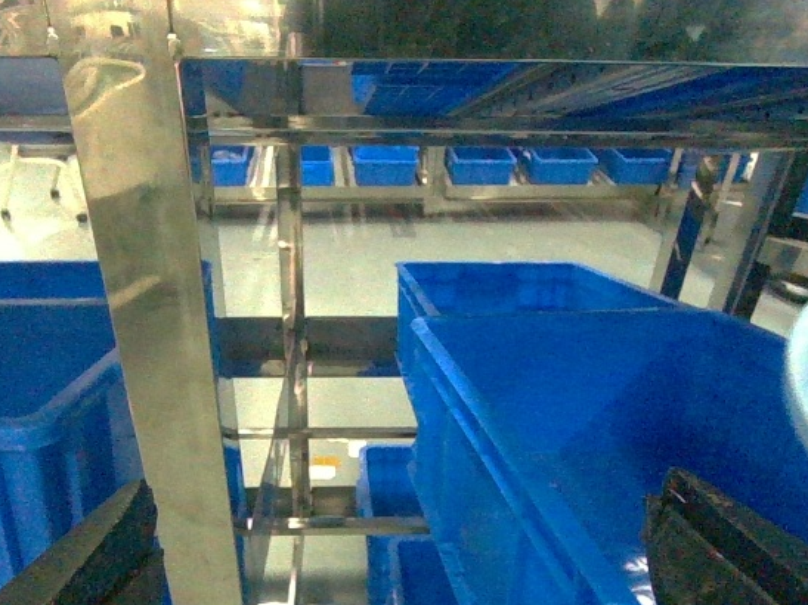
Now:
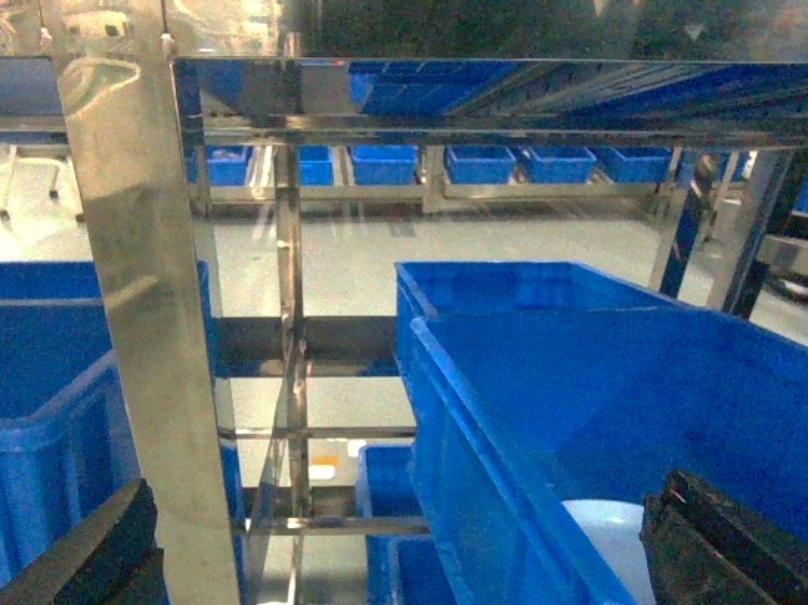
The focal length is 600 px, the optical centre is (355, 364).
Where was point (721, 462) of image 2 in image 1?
[722, 463]
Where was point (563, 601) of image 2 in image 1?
[565, 601]
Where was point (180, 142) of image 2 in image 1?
[185, 141]
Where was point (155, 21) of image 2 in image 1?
[161, 21]
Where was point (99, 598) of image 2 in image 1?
on the gripper
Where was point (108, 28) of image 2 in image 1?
[113, 28]
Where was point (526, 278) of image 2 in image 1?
[528, 278]
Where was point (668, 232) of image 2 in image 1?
[669, 233]
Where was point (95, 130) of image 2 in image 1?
[100, 129]
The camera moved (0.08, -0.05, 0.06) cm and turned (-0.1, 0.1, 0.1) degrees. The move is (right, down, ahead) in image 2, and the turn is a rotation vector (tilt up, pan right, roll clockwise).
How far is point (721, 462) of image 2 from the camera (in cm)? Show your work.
Match in image 1: (722, 463)
Lens distortion: small
Without the rotation = (722, 463) rotated by (0.1, -0.1, -0.1) degrees = (721, 461)
Disparity in y = 461 − 462 = -1 px, too small to triangulate
Depth ≈ 61.4 cm
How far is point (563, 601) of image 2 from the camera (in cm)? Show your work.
Match in image 1: (565, 601)
Lens distortion: small
Without the rotation = (565, 601) rotated by (0.1, -0.1, -0.1) degrees = (564, 599)
Disparity in y = 599 − 601 = -2 px, too small to triangulate
Depth ≈ 27.8 cm
